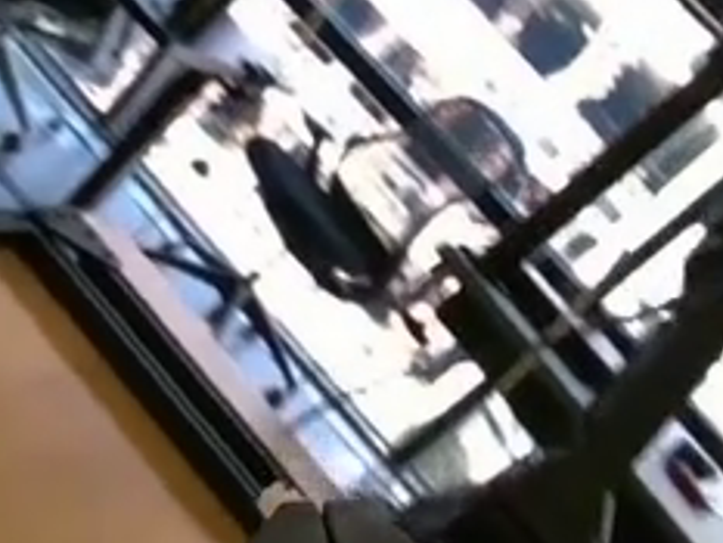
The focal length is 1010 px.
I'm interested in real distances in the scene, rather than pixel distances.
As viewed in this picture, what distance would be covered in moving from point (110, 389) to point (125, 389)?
0.016 meters

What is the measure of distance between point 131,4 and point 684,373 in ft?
4.970

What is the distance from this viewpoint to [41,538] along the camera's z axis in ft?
1.576

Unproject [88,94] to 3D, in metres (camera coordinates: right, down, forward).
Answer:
(-0.898, -0.575, 3.251)

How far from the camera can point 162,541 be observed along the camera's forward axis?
1.852 feet

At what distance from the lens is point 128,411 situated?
2.107ft

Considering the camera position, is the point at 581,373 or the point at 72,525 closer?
the point at 72,525

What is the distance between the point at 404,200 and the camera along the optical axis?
3.381 meters

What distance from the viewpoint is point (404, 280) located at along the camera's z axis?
306.2cm

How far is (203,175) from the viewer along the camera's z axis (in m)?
3.193

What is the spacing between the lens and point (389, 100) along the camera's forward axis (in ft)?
11.476

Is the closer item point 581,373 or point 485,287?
point 581,373

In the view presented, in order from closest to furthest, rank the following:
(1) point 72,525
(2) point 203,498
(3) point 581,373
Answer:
(1) point 72,525, (2) point 203,498, (3) point 581,373

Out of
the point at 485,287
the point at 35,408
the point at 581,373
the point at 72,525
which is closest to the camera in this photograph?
the point at 72,525

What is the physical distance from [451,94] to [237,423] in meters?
2.829

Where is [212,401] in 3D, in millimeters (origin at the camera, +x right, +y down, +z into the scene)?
(-109, 94, 711)

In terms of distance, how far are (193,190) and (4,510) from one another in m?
2.787

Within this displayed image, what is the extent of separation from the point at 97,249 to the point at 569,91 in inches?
110.45

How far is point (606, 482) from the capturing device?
61.9cm

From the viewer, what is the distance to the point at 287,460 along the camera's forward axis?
2.405 feet

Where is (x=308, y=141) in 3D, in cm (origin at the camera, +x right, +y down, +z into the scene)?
(-18.9, -42.2, 337.0)

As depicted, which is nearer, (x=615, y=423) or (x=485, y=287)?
(x=615, y=423)

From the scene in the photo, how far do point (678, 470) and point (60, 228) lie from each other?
77.6 cm
